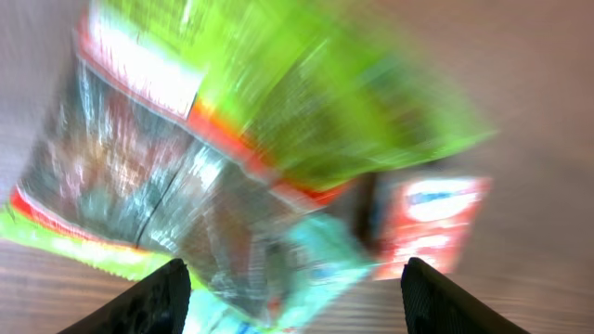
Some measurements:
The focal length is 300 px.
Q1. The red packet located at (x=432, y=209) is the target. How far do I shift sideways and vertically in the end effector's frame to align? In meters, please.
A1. Right 0.079 m and down 0.027 m

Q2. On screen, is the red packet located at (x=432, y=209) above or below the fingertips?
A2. Above

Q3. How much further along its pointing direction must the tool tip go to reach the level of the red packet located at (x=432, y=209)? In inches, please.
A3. 3.0 in

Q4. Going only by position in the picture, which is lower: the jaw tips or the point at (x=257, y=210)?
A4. The jaw tips

